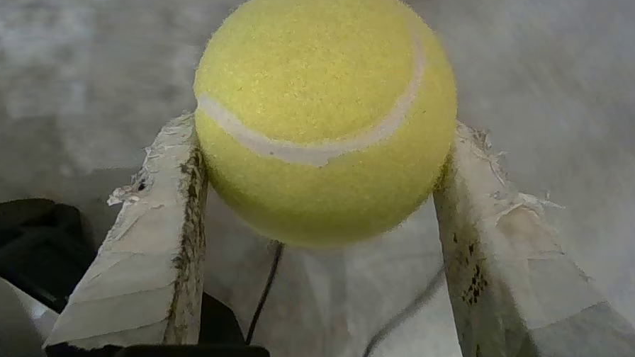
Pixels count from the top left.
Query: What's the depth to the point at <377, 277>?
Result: About 574 millimetres
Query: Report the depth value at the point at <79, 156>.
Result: About 524 millimetres
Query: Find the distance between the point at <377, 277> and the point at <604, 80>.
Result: About 336 millimetres
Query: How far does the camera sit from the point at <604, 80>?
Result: About 517 millimetres
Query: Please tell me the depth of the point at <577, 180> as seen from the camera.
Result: About 546 millimetres
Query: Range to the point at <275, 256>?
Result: About 561 millimetres
